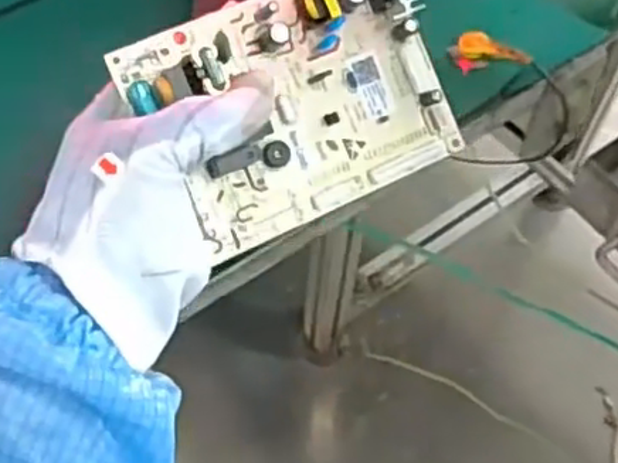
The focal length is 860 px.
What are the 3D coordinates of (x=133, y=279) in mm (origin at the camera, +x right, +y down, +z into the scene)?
(-65, 18, 317)

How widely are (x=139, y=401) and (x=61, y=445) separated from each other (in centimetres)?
3.4

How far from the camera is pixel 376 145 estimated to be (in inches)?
15.38

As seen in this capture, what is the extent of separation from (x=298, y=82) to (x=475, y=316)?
0.959 m

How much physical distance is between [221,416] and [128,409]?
130.2 centimetres

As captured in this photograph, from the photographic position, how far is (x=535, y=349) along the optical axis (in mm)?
1236

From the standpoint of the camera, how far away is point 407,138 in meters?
0.395

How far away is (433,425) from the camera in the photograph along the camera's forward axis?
1149 millimetres

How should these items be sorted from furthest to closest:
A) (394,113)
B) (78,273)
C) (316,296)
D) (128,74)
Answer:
(316,296), (394,113), (128,74), (78,273)

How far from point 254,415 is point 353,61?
4.144 feet

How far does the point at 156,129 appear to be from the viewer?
32.0 centimetres

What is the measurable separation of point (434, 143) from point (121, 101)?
14.5 cm

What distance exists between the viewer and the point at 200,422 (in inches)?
60.97

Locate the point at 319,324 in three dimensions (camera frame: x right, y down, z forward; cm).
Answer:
(1.2, 12.0, 111.6)

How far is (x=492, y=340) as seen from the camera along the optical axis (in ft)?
4.192

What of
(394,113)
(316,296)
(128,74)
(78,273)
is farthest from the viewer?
(316,296)

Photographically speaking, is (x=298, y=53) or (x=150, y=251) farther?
(x=298, y=53)

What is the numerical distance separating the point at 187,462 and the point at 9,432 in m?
1.273

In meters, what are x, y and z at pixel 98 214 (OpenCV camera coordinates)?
(-0.077, -0.006, 0.307)

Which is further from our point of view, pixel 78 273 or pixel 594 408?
pixel 594 408

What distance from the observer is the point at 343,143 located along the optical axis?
1.266 feet

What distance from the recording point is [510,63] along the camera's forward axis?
1.533 feet

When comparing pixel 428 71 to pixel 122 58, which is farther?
pixel 428 71
